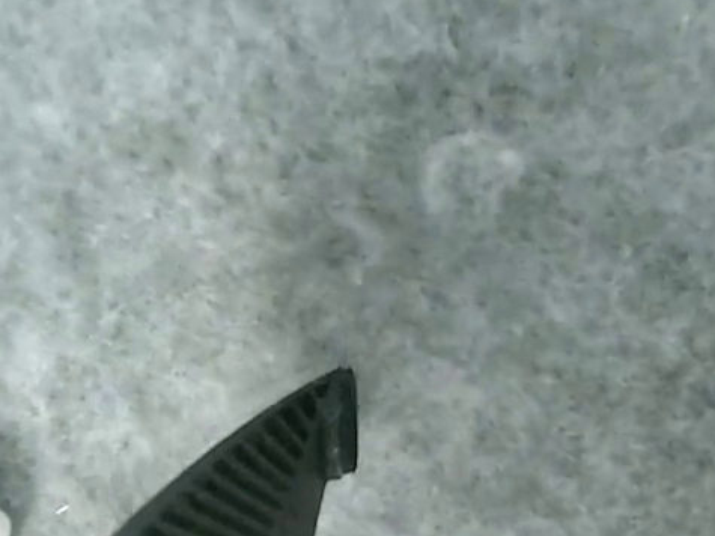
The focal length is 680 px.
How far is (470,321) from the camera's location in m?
0.118

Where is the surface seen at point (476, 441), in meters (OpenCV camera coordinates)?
(0.022, 0.032, 0.122)

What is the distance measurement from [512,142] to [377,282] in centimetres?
3.3

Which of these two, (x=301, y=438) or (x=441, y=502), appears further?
(x=441, y=502)

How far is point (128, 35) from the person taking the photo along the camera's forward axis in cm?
11.7

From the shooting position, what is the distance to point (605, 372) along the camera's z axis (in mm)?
117

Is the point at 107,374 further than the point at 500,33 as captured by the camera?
Yes

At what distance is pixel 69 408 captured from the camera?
133 mm

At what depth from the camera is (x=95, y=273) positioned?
128mm

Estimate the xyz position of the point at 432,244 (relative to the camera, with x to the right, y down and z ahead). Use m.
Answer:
(0.013, -0.004, 0.117)

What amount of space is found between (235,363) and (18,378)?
0.138 ft

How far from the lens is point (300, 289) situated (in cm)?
12.2

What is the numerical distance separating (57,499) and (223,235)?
0.208ft

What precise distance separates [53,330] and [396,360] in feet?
0.210

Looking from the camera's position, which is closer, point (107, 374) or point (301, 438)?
point (301, 438)

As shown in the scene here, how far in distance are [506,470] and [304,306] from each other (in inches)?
1.88

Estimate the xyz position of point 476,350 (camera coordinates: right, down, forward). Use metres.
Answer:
(0.021, 0.015, 0.119)

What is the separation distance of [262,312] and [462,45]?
0.058 m

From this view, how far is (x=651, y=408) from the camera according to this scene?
4.59 inches

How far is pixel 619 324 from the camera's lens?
0.376ft

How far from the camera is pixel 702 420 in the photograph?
116mm
